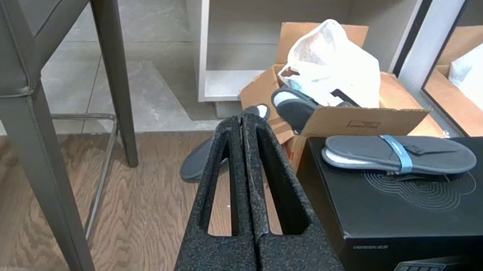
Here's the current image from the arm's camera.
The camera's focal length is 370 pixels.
Prompt: How long is the slipper at pixel 401,155? Give it in meters. Round it.
Response: 0.29 metres

Prompt: Distance of the cardboard box at pixel 477,125 from the lens? Give it in meters. Round it.
Response: 0.85 metres

Prompt: distance from the slipper at pixel 401,155 to the cardboard box at pixel 477,125? Give it in meters. Round it.
Response: 0.34 metres

